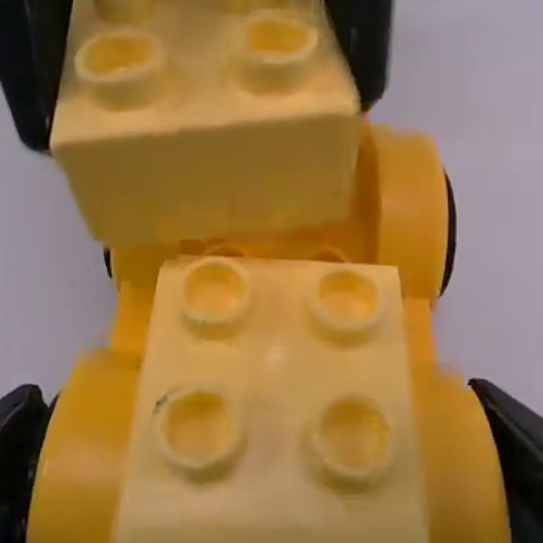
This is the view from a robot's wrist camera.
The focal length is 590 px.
L/R offset to the block at x=274, y=439: right 2 mm
